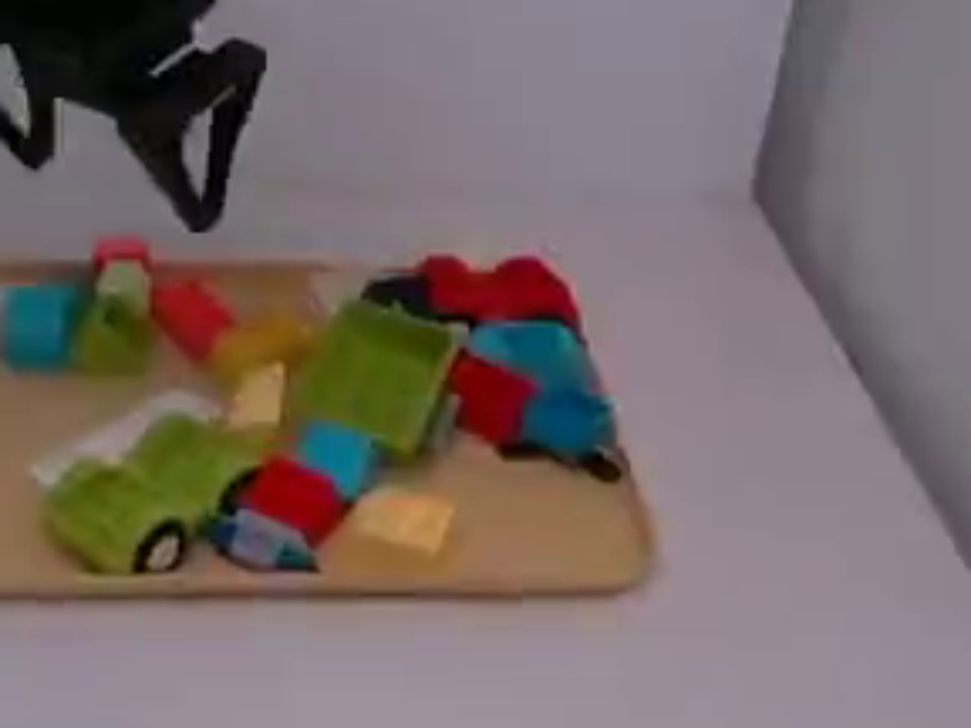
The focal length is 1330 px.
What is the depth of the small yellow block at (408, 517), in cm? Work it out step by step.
Physical size ≈ 4.0 cm
Endpoints: (363, 502), (446, 530)
Size in pixels = √((446 − 363)² + (530 − 502)²) = 88 px
Depth = focal length × physical size / size in pixels = 1330 × 4.0 / 88 = 60.5 cm
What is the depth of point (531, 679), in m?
0.543
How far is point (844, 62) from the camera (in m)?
0.806
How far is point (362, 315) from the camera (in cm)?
65.1
